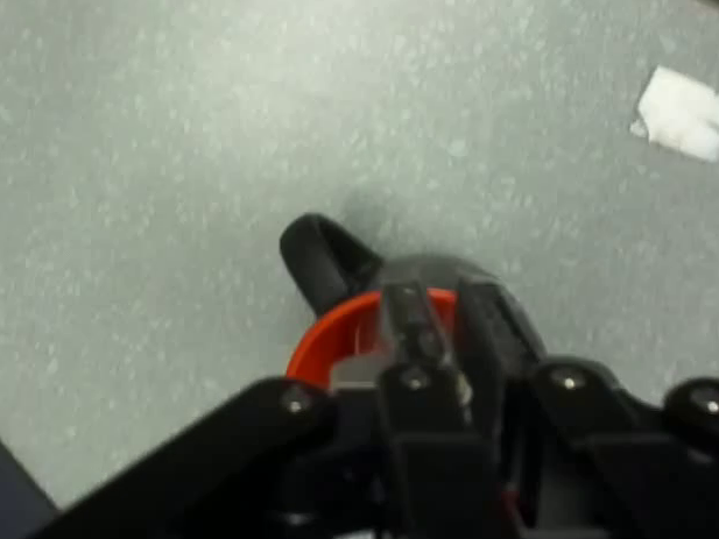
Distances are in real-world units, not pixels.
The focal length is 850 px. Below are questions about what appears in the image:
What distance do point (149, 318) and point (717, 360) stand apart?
0.768 feet

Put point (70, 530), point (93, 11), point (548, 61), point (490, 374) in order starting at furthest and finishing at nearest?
point (93, 11) > point (548, 61) > point (490, 374) > point (70, 530)

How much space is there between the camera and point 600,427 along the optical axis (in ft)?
0.389

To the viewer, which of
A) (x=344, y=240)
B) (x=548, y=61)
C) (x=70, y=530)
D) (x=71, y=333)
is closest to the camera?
(x=70, y=530)

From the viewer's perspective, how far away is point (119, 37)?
1.150 ft

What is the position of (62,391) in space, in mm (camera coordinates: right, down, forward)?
(-141, 58, 396)

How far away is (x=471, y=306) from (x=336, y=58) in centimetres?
20.2

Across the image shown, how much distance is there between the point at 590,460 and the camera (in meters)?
0.105

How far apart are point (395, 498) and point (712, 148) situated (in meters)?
0.266

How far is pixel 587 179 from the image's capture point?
334 mm

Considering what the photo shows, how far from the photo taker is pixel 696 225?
332mm

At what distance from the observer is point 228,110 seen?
0.351m

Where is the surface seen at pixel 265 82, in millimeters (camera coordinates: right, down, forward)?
(-39, -77, 346)

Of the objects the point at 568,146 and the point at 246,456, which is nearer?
the point at 246,456

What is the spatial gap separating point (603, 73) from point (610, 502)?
252 mm

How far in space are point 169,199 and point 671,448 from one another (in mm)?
289

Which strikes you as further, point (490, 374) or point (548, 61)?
point (548, 61)

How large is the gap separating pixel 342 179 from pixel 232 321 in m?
0.081

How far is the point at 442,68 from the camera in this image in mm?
333

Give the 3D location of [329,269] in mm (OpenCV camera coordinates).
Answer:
(-10, 0, 283)

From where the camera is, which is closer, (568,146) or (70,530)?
(70,530)

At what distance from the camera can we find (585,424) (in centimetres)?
11.9

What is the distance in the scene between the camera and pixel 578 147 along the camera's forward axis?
33.1 cm
